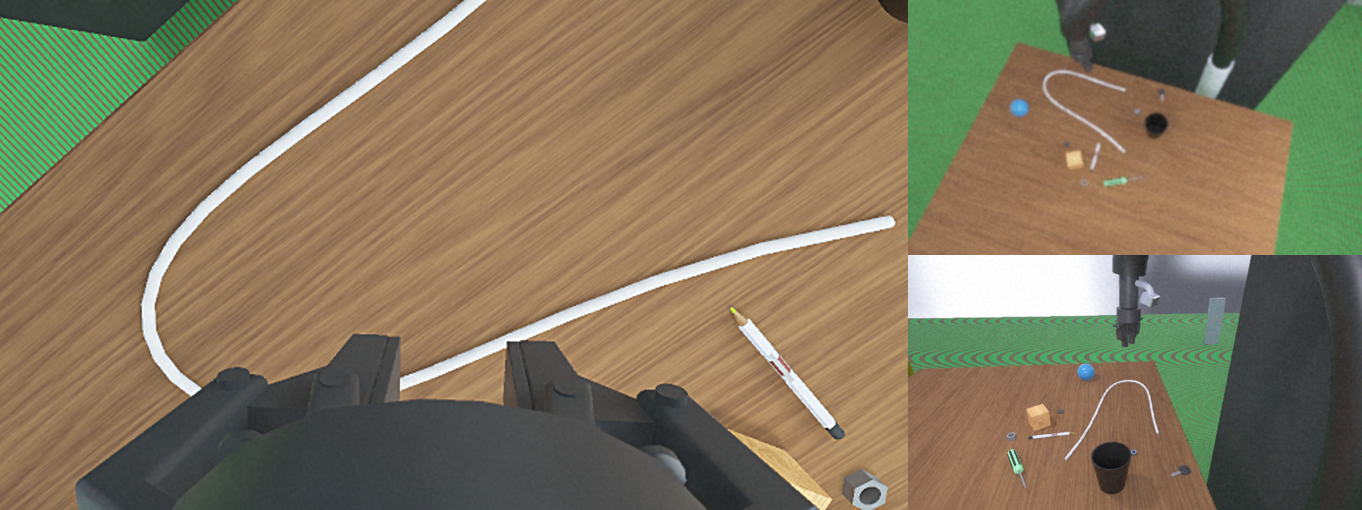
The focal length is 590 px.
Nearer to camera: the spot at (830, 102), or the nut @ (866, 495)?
the spot at (830, 102)
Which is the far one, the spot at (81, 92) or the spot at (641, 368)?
the spot at (81, 92)
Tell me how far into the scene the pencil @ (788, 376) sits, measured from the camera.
33.0 cm
